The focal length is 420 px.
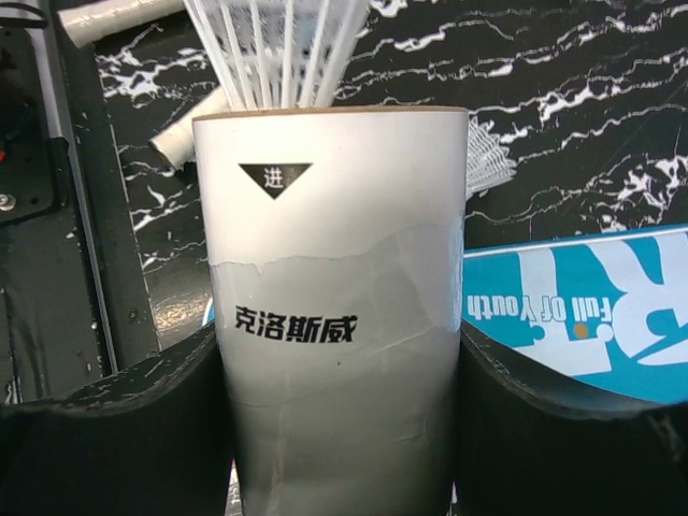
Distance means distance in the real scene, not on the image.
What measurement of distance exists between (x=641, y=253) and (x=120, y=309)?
0.42 metres

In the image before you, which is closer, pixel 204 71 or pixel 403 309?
pixel 403 309

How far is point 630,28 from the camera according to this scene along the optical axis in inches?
16.52

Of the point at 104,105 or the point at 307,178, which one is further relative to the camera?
the point at 104,105

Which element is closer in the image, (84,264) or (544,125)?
(84,264)

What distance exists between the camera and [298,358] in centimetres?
8.1

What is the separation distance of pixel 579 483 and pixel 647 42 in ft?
1.67

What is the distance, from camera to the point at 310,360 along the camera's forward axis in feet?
0.27

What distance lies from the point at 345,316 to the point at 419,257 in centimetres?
1.8

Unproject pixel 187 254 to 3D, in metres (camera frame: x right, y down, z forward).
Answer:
(-0.130, -0.007, 0.341)

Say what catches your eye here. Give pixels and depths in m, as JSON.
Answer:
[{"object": "long white cylindrical tube", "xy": [338, 323], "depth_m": 0.078}]

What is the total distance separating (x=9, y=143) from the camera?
1.165 ft

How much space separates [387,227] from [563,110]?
0.39m

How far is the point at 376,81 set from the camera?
39.3 cm

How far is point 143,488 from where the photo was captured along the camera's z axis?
6.9cm

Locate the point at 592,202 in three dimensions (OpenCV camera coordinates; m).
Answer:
(0.213, -0.052, 0.363)

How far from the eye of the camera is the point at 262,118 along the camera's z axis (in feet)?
0.23

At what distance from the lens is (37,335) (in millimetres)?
317
